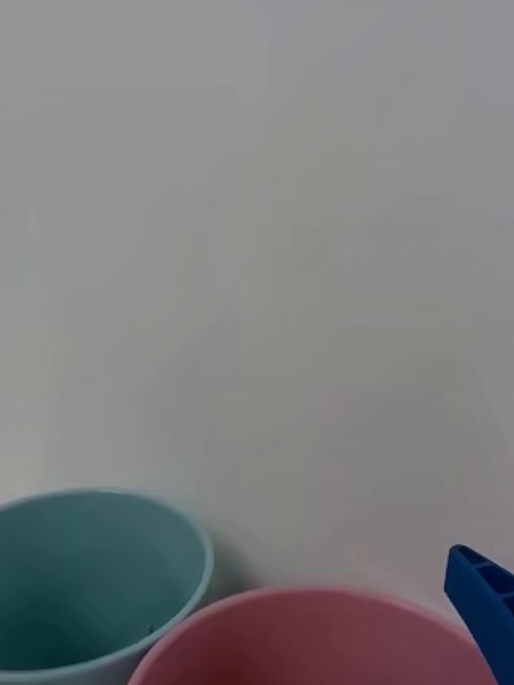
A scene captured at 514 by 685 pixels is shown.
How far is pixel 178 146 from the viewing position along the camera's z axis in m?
0.34

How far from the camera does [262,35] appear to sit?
11.46 inches

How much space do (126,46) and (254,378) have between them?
19.8cm

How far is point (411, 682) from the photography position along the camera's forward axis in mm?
293

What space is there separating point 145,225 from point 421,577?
9.67 inches

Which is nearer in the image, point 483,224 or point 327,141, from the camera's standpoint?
point 483,224

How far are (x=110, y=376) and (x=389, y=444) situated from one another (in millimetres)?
224

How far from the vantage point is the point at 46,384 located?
50.9 cm

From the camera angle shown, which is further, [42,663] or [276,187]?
[42,663]

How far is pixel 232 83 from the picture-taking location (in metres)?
0.31

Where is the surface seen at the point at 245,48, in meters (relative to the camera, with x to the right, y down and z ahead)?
(-0.006, -0.135, 0.299)

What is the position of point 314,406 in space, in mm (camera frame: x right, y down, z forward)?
(29, 33, 314)

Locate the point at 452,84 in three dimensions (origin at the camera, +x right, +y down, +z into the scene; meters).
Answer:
(0.070, -0.093, 0.239)

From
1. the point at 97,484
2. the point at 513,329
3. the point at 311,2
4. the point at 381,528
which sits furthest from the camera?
the point at 97,484

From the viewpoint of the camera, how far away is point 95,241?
0.41 metres

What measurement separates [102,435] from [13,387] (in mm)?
144

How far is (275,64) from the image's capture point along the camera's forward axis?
0.950 feet

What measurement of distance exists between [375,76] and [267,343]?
0.435 feet

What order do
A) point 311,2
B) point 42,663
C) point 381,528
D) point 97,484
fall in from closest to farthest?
1. point 311,2
2. point 381,528
3. point 42,663
4. point 97,484

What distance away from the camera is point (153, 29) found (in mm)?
337

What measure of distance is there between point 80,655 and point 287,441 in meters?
0.23

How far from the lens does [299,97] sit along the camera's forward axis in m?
0.28
